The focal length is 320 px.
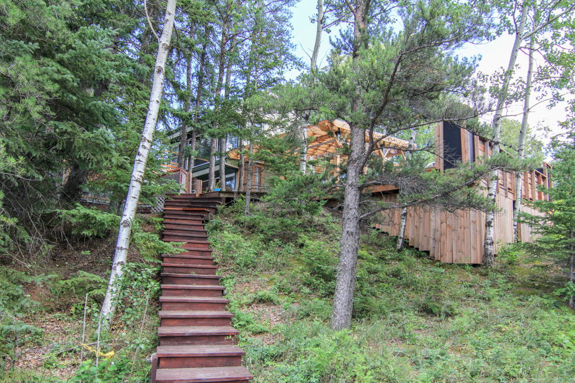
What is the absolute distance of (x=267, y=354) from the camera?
479 cm

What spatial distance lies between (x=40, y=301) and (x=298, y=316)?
4407 mm

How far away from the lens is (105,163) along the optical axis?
5766 millimetres

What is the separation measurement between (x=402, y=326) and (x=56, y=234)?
725cm

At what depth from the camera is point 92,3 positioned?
265 inches

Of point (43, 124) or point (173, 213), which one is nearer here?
point (43, 124)

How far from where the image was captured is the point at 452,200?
18.1 feet

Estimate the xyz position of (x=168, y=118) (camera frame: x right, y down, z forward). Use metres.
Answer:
(-4.83, -2.97, 13.02)

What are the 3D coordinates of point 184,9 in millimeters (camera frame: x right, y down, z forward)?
(-2082, -3671, 6500)

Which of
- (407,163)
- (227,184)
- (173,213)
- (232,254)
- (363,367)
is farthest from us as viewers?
(227,184)

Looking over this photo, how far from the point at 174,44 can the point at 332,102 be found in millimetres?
3864

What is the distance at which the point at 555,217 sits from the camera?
253 inches

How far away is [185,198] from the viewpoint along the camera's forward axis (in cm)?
1111

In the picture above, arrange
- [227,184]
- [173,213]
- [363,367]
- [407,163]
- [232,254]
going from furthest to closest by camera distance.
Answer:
[227,184], [173,213], [232,254], [407,163], [363,367]

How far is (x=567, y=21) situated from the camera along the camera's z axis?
9.73 meters

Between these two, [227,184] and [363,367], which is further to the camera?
[227,184]

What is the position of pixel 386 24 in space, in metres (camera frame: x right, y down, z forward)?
(2.27, -3.82, 7.36)

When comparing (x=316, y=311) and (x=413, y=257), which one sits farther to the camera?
(x=413, y=257)

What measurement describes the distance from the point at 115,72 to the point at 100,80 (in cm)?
141

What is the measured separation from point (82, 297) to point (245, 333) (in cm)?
299

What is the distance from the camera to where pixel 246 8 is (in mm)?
8703

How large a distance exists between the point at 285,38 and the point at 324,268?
11.7 meters

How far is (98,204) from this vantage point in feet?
27.6
